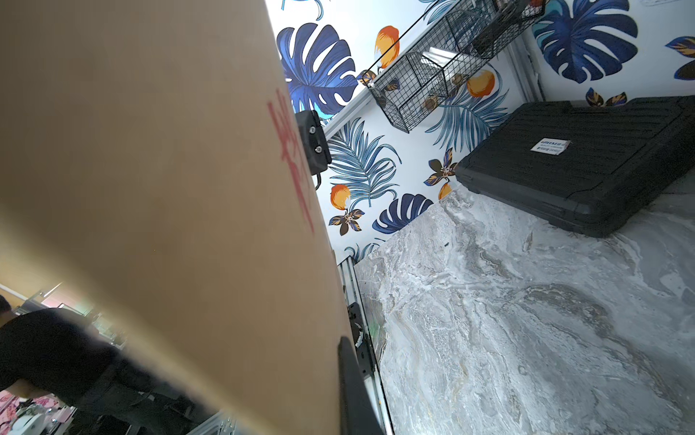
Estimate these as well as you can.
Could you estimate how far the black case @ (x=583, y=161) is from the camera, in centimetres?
46.9
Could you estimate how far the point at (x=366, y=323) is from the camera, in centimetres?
66.4
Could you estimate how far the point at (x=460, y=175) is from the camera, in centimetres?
70.4
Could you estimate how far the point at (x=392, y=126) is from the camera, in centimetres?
73.5
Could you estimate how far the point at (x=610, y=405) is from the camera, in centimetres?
31.5
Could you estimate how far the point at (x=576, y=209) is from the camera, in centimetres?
42.7
